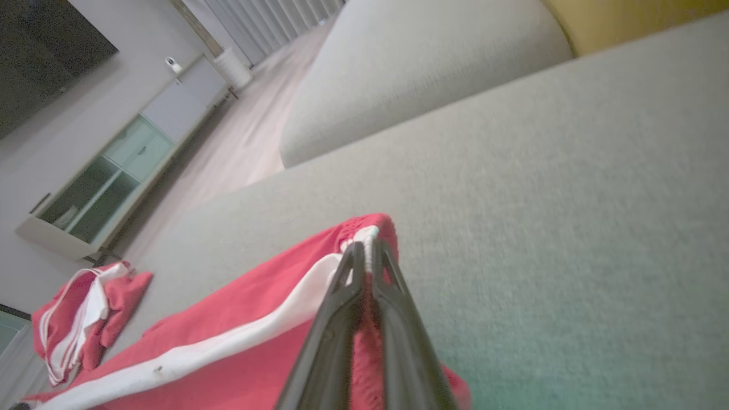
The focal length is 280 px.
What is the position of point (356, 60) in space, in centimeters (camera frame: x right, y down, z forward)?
(-1.8, -34.5, 57.4)

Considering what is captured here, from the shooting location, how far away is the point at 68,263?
179.8 centimetres

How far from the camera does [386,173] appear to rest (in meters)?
0.278

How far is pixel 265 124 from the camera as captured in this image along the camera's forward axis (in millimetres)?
1920

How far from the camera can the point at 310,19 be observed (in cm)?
324.0

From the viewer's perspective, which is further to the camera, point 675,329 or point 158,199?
point 158,199

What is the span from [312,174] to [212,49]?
356.1 cm

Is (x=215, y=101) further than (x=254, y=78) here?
No

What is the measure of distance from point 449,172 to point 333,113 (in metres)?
0.370

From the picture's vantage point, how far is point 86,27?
2.032m

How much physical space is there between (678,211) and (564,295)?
73 millimetres

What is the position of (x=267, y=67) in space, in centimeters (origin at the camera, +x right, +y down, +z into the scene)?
(-111.5, -183.5, 317.4)

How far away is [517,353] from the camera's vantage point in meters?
0.137

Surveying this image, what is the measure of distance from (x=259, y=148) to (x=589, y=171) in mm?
1756

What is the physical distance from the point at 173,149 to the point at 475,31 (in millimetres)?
2512

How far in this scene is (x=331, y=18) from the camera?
3079 millimetres

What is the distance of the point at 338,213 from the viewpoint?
0.274m

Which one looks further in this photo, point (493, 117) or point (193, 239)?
point (193, 239)

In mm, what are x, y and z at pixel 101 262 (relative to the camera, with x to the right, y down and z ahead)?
(-1818, 238, 1878)

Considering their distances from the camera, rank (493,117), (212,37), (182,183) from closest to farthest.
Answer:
1. (493,117)
2. (182,183)
3. (212,37)

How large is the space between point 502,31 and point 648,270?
0.428 meters

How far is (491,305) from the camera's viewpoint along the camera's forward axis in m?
0.155

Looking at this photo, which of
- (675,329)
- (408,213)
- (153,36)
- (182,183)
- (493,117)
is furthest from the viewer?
(153,36)
